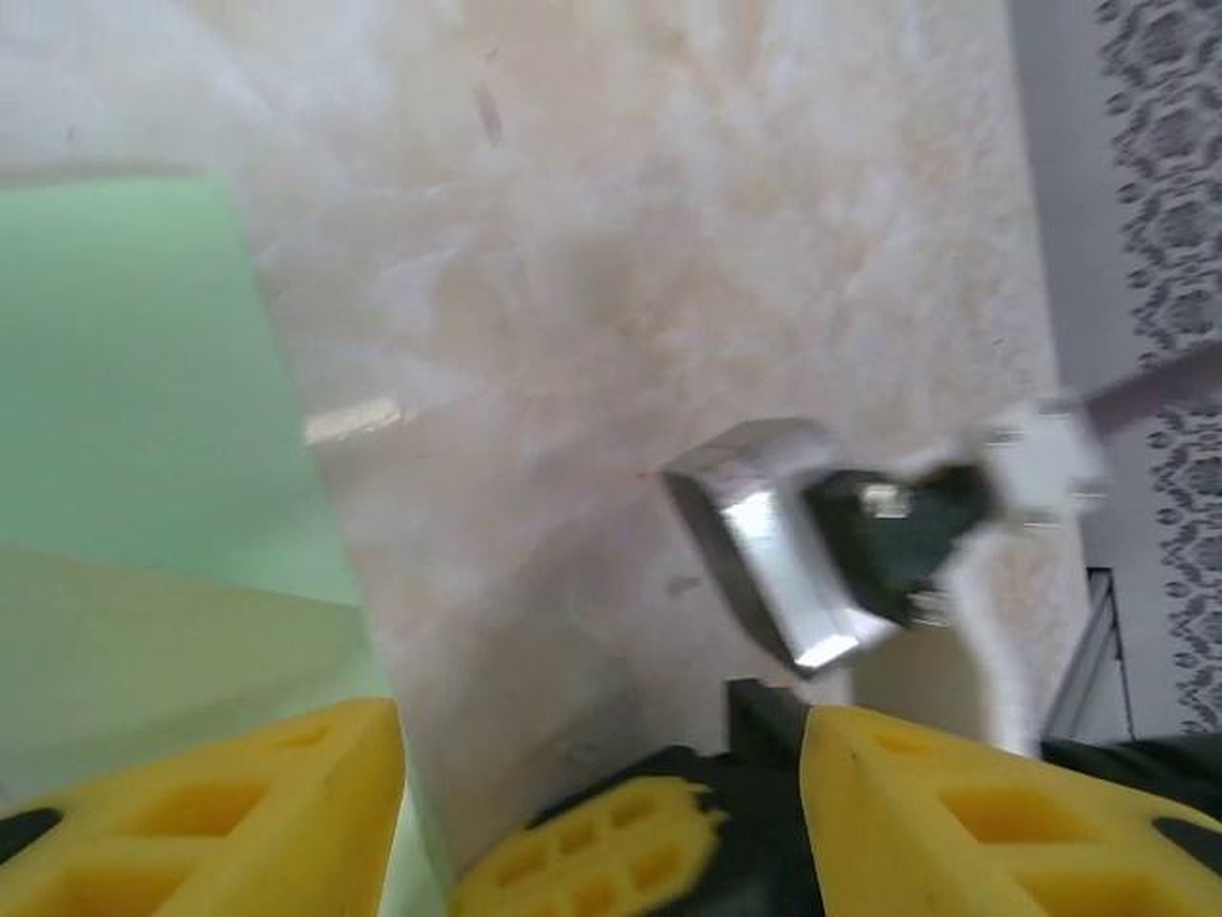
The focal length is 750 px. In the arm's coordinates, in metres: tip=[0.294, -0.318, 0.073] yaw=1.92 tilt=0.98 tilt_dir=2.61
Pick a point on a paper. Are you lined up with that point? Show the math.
Paper: at (134, 440)
Where the gripper would land if lowered vertically: (353, 679)
Offset right in the picture ≈ -0.037 m
Offset up in the picture ≈ 0.038 m
Picture right, in the arm's axes = (cos(yaw), sin(yaw)) = (cos(1.92), sin(1.92)) = (-0.342, 0.940)
Picture up, in the arm's axes = (-sin(yaw), cos(yaw)) = (-0.940, -0.342)
Move = offset right × picture right + offset up × picture up = -0.037 × (-0.342, 0.940) + 0.038 × (-0.940, -0.342) = (-0.023, -0.048) m
New position = tip + move = (0.294, -0.318) + (-0.023, -0.048) = (0.271, -0.366) m
Length of the move = √((-0.023)² + (-0.048)²) = 0.053 m
Lined up (within 0.02 m)? 0.053 ≥ 0.02, so no
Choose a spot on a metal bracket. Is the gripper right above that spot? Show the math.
Metal bracket: at (776, 556)
Where the gripper would land if lowered vertically: (353, 679)
Offset right in the picture ≈ 0.029 m
Offset up in the picture ≈ 0.022 m
Picture right, in the arm's axes = (cos(yaw), sin(yaw)) = (cos(1.92), sin(1.92)) = (-0.342, 0.940)
Picture up, in the arm's axes = (-sin(yaw), cos(yaw)) = (-0.940, -0.342)
Move = offset right × picture right + offset up × picture up = 0.029 × (-0.342, 0.940) + 0.022 × (-0.940, -0.342) = (-0.031, 0.020) m
New position = tip + move = (0.294, -0.318) + (-0.031, 0.020) = (0.263, -0.298) m
Length of the move = √((-0.031)² + 0.020²) = 0.037 m
Lined up (within 0.02 m)? 0.037 ≥ 0.02, so no
